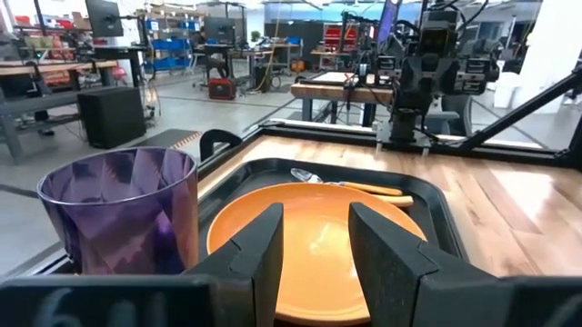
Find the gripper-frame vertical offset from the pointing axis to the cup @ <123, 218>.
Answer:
2.6 centimetres down
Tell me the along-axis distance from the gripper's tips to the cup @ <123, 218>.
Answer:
About 4.3 centimetres
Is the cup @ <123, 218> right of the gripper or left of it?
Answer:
Left
